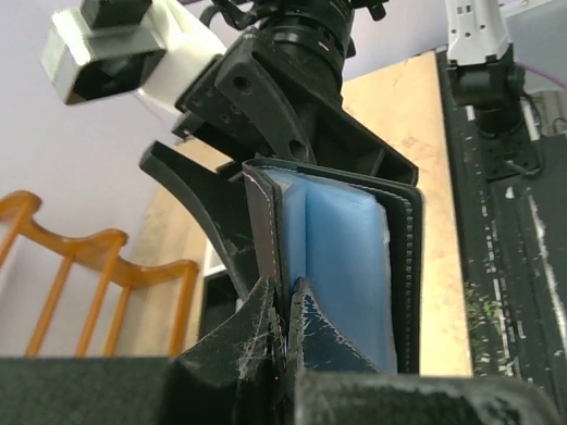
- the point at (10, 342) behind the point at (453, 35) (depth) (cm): 19.3
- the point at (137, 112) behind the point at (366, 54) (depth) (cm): 20.0
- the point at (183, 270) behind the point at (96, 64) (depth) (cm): 63.1
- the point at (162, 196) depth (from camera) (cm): 103.6
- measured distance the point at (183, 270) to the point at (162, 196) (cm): 28.5
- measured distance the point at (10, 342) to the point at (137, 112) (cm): 60.2
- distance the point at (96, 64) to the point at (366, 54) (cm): 78.8
